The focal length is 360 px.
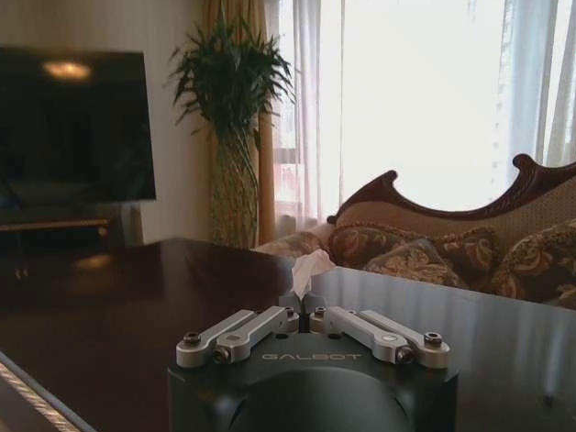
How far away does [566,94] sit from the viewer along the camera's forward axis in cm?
187.1

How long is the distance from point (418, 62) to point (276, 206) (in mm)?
1458

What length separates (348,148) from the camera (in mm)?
2534

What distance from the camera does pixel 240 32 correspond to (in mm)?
2533

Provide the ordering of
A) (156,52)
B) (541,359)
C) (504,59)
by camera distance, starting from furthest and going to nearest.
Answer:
1. (156,52)
2. (504,59)
3. (541,359)

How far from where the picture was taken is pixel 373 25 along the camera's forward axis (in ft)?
7.596

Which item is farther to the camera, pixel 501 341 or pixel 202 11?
pixel 202 11

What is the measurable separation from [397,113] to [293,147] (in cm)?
84.7

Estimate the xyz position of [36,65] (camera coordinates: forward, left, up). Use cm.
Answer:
(202.8, 144.5, 86.5)

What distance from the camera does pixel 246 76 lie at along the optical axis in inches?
78.63

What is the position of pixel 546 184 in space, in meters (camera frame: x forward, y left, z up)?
(1.474, -1.056, 0.128)

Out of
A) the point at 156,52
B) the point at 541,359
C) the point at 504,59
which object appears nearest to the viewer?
the point at 541,359

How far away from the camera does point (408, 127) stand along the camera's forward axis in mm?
2298

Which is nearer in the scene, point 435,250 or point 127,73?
point 435,250

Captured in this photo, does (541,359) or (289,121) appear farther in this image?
(289,121)

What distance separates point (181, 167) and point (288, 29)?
1.332m

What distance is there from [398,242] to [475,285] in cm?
34.4

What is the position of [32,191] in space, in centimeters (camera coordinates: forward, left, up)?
(208.4, 151.3, 14.7)

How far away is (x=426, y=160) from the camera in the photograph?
227.0 cm

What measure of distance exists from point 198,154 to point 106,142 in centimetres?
85.8

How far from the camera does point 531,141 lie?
1.975 m

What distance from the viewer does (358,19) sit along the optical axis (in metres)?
2.362

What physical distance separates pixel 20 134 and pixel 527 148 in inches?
112.38
